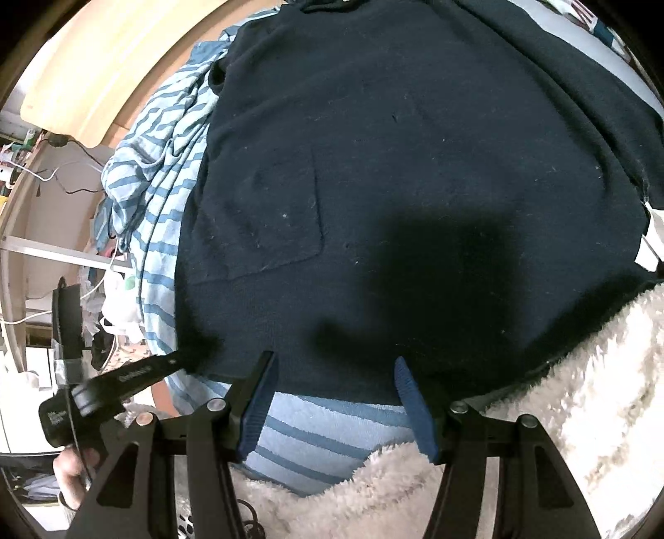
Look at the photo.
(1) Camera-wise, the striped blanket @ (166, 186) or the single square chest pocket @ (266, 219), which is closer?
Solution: the single square chest pocket
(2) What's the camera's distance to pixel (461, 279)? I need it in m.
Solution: about 0.144 metres
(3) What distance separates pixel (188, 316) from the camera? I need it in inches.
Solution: about 9.0 inches
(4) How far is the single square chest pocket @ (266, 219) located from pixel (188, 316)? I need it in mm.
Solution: about 127 millimetres
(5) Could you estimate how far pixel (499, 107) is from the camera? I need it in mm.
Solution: about 136 millimetres
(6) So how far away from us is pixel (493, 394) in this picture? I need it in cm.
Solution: about 12.6 centimetres
